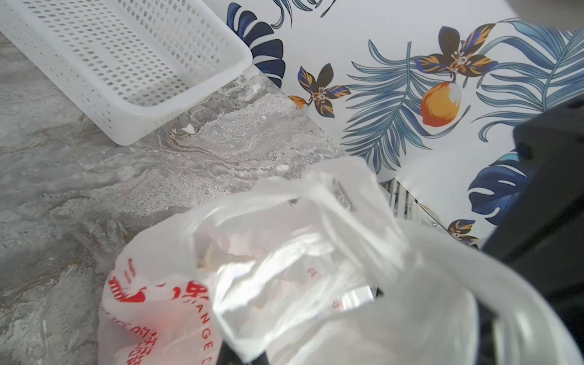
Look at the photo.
- the spot at (156, 170) distance to camera: 35.1 centimeters.
- the spot at (547, 93) distance to camera: 58.4 centimeters.
- lens-to-spot at (98, 180) distance: 29.6 centimeters.
